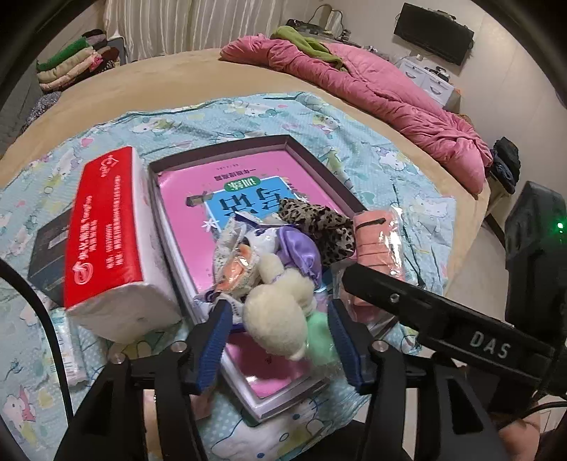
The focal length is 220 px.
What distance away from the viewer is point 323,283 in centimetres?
20.5

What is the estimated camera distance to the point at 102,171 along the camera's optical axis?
0.490 ft

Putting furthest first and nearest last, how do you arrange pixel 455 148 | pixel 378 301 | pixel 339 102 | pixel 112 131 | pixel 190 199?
pixel 339 102, pixel 455 148, pixel 112 131, pixel 190 199, pixel 378 301

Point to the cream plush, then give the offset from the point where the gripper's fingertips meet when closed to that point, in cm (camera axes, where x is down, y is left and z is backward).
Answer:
(276, 319), offset (0.7, 0.2, 0.7)

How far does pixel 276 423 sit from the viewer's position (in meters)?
0.139

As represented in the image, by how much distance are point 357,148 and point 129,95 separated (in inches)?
27.16

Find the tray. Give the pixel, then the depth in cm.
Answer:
(319,167), 29.8 cm

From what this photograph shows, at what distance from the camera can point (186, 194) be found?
0.245 metres

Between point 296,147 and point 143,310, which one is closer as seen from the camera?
point 143,310

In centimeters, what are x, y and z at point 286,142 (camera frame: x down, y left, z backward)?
(-17.4, -0.8, -33.1)

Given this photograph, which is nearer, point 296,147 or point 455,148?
point 296,147

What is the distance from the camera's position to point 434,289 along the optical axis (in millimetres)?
239

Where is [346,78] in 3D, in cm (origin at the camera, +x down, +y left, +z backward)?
(-61.7, -23.7, -58.6)

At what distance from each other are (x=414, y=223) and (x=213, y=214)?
0.300m

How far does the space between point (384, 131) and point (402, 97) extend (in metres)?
0.241

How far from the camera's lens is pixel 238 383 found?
0.476 ft

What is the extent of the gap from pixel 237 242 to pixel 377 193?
25.9 centimetres

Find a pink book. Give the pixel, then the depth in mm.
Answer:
(198,192), 252 mm

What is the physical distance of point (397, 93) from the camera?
0.552 metres

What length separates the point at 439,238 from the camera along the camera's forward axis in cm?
29.5
